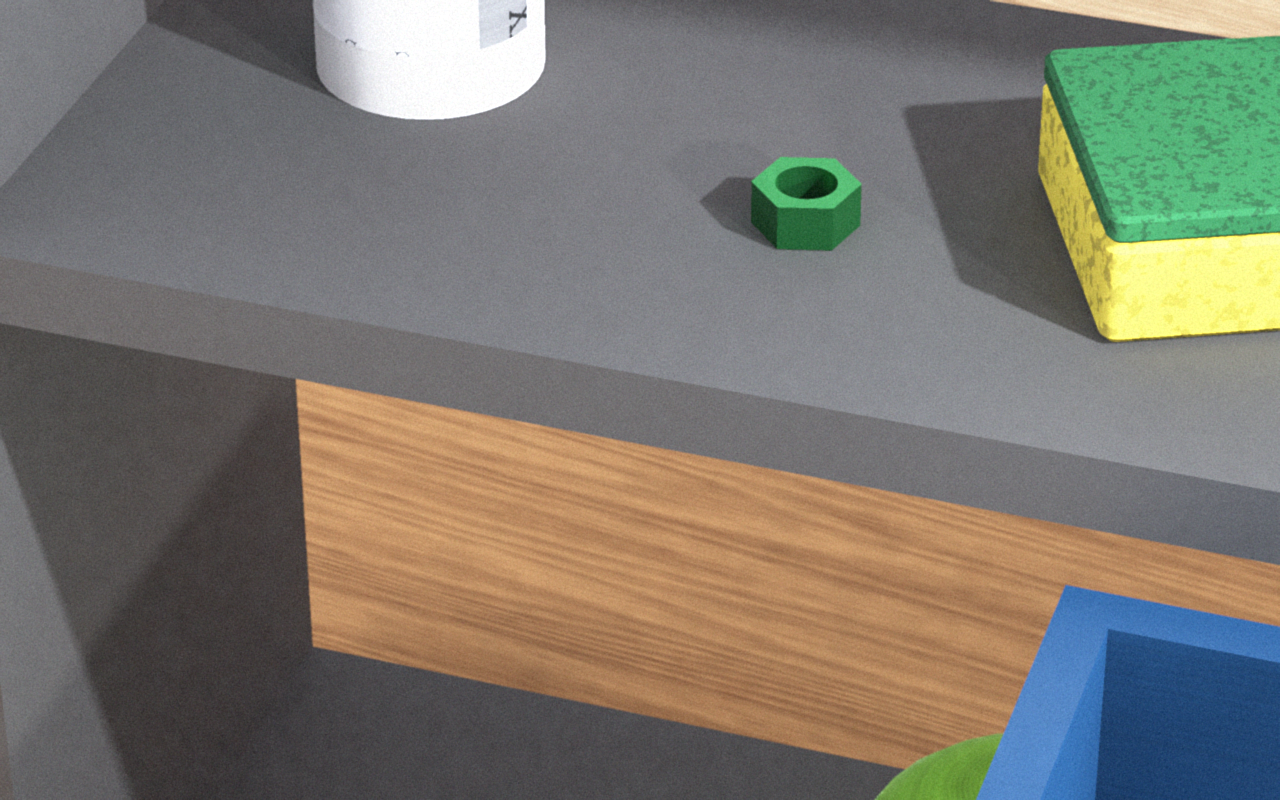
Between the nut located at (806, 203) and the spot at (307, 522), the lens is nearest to the nut located at (806, 203).
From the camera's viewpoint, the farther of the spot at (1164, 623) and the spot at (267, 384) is the spot at (267, 384).
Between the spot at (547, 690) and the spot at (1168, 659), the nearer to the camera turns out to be the spot at (1168, 659).
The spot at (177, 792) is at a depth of 1009 millimeters.
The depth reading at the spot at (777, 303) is 812 millimeters.
